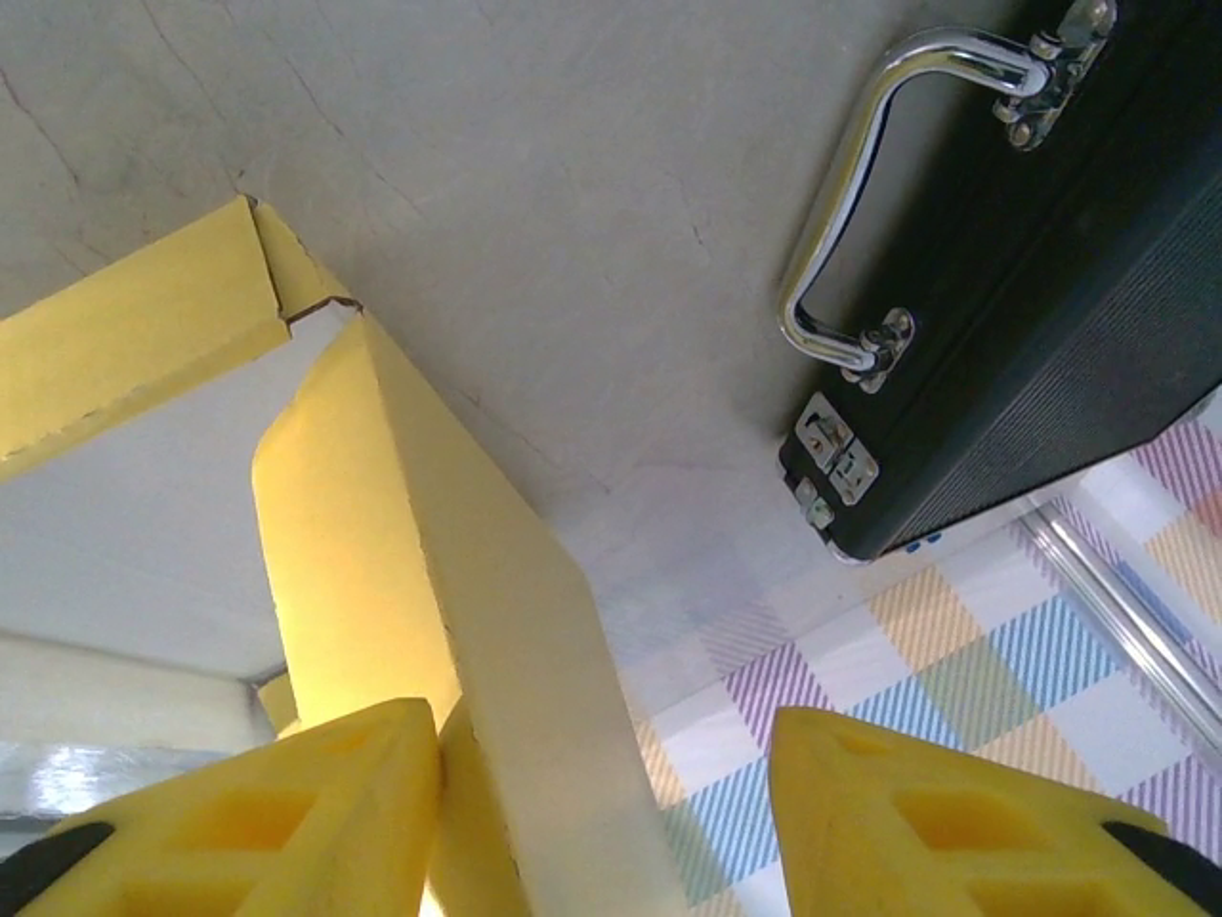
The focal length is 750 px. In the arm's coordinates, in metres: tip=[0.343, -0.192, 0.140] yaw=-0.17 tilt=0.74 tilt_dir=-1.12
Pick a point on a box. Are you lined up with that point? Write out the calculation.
Box: pixel (442, 575)
Spot straight below the gripper: (317, 182)
Offset right in the picture ≈ -0.009 m (measured parallel to the ground, though from here the point appears right of the landing spot)
Offset up in the picture ≈ -0.013 m
Picture right, in the arm's axes = (cos(yaw), sin(yaw)) = (cos(-0.17), sin(-0.17)) = (0.986, -0.169)
Picture up, in the arm's axes = (-sin(yaw), cos(yaw)) = (0.169, 0.986)
Move = offset right · picture right + offset up · picture up = -0.009 · (0.986, -0.169) + (-0.013) · (0.169, 0.986) = (-0.011, -0.011) m
Target = tip + move = (0.343, -0.192) + (-0.011, -0.011) = (0.332, -0.203) m
Length of the move = √((-0.011)² + (-0.011)²) = 0.016 m
Lined up (within 0.02 m)? 0.016 < 0.02, so yes
